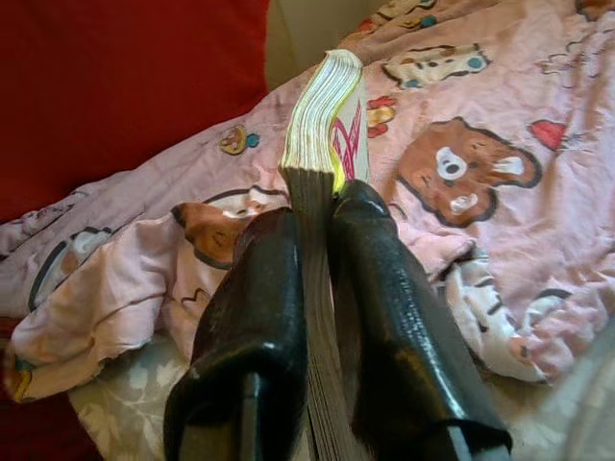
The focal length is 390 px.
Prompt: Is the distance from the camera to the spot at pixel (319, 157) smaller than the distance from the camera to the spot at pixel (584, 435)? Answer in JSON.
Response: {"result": true}

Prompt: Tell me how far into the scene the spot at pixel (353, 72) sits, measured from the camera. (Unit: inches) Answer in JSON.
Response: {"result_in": 6.0}

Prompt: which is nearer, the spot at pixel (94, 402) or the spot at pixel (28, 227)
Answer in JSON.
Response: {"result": "spot at pixel (94, 402)"}

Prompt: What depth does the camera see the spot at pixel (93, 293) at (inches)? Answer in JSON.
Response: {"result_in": 18.5}

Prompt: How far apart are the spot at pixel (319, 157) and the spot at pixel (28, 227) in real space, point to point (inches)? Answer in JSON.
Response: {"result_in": 27.1}

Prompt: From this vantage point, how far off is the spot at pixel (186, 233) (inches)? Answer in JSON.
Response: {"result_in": 19.3}

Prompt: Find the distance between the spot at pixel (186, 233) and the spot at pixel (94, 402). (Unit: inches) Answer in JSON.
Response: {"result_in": 9.6}

